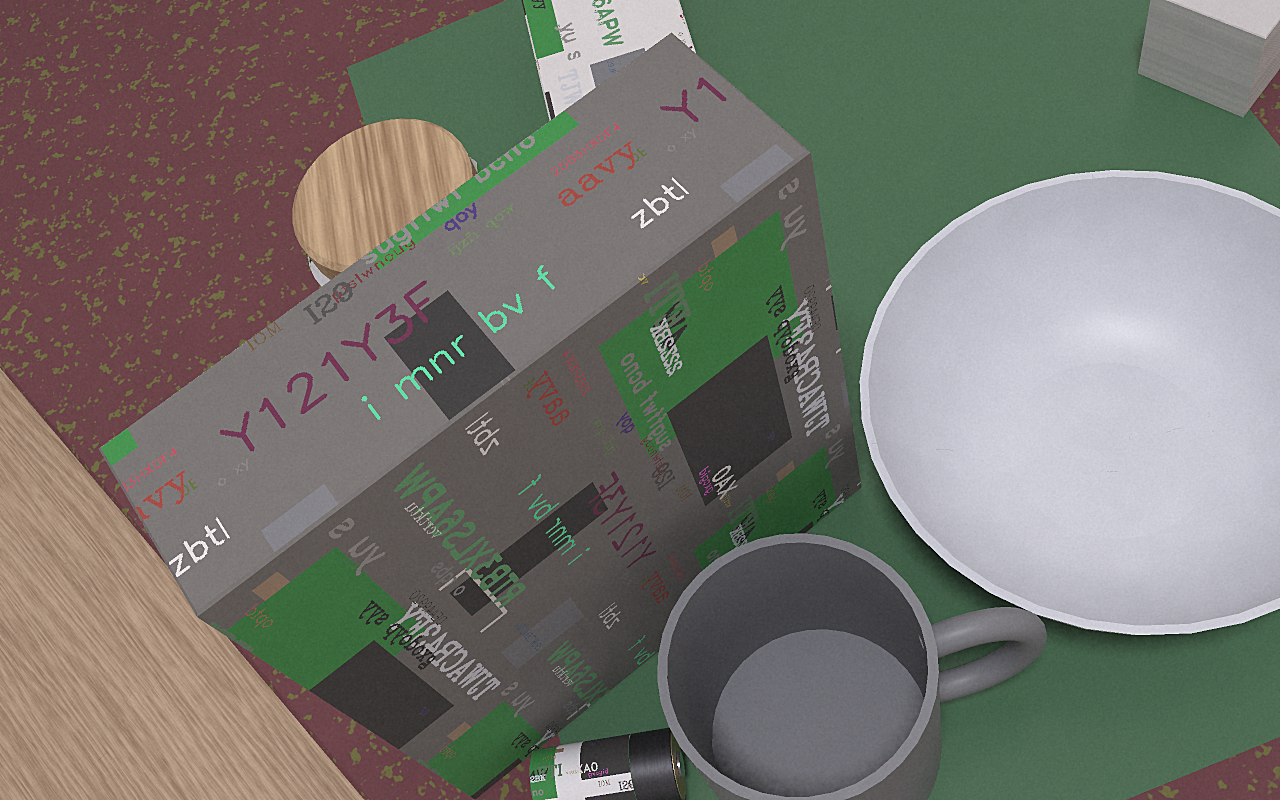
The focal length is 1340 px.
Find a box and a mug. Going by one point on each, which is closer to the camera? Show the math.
Box: pixel (518, 425), depth ≈ 33.5 cm
Mug: pixel (821, 672), depth ≈ 47.6 cm
Depths: 33.5 < 47.6
Closer: box
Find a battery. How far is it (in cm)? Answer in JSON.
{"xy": [611, 769], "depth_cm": 45.3}
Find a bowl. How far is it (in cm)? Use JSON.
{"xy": [1091, 400], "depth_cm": 50.3}
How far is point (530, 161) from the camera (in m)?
0.348
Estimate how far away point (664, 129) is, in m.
0.344
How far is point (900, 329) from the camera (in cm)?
49.0
